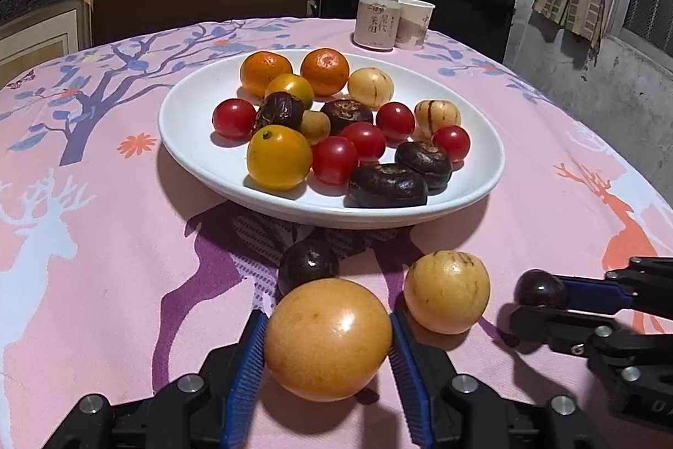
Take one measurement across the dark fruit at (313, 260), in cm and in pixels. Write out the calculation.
Actual size ≈ 2.6 cm
Opposite edges: (278, 272), (334, 253)
Apparent size = √((334 - 278)² + (272 - 253)²) = 59 px
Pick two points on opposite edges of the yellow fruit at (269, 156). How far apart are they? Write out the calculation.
Actual size ≈ 3.6 cm
Opposite edges: (247, 150), (310, 167)
Apparent size = √((310 - 247)² + (167 - 150)²) = 65 px
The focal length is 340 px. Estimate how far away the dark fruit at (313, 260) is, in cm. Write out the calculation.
Depth = focal length · actual size / apparent size = 340 · 2.6 / 59 = 15.0 cm
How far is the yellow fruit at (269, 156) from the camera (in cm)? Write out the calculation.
Depth = focal length · actual size / apparent size = 340 · 3.6 / 65 = 18.8 cm
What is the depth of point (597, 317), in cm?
10.9
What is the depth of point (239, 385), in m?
0.082
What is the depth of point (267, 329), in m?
0.110
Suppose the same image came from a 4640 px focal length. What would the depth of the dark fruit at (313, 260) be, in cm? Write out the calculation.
Depth = focal length · actual size / apparent size = 4640 · 2.6 / 59 = 204.5 cm
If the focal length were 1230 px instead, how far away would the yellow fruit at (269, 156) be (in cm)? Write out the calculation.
Depth = focal length · actual size / apparent size = 1230 · 3.6 / 65 = 68.1 cm
